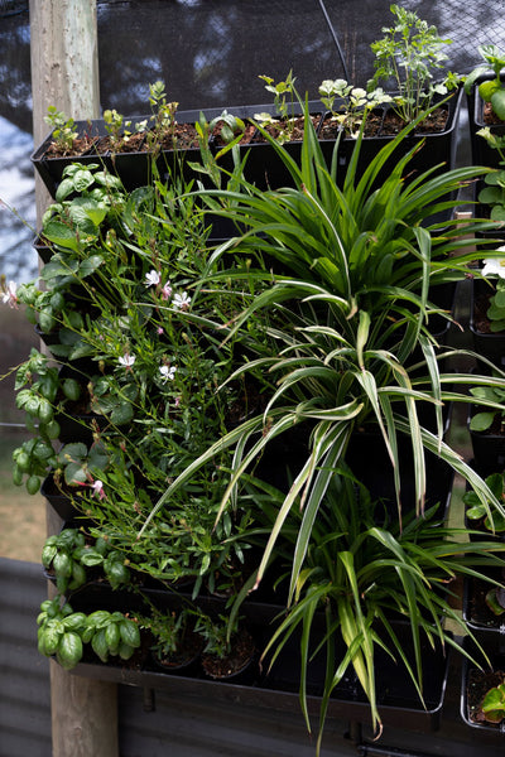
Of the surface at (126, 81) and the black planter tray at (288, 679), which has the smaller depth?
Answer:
black planter tray at (288, 679)
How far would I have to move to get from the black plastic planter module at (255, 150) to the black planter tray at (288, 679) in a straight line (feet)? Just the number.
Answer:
2.6
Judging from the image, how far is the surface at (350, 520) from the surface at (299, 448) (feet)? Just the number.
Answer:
0.5
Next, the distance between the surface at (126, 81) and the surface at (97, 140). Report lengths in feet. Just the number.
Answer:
0.9
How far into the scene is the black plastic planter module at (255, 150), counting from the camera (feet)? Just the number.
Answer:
5.2
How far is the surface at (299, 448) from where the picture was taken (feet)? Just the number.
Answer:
5.3
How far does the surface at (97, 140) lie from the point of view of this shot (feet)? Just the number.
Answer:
5.7
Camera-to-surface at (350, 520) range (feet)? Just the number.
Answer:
5.0
